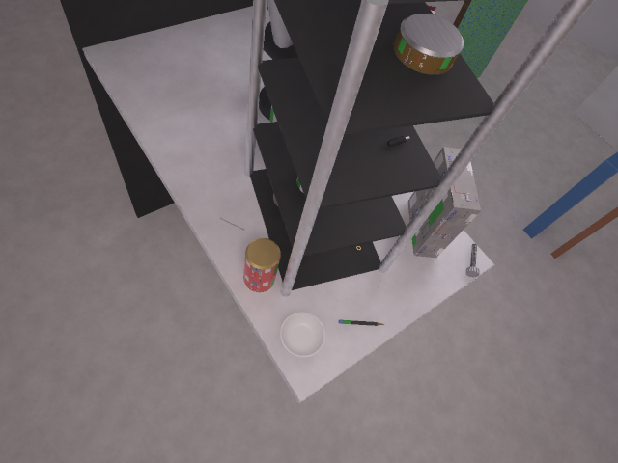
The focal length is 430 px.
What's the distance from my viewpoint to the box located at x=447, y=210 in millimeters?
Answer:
I'd estimate 839 mm.
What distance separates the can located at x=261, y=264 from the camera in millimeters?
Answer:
Close to 784 mm.
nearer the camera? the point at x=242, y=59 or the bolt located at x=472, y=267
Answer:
It looks like the bolt located at x=472, y=267 is nearer.
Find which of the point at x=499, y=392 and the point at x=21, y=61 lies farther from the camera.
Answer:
I think the point at x=21, y=61.
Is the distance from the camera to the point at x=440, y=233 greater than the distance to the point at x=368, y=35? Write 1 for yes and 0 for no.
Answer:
1
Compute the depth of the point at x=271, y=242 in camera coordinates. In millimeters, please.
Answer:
810 mm or so.
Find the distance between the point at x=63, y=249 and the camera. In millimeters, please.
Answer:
Depth: 1765 mm.
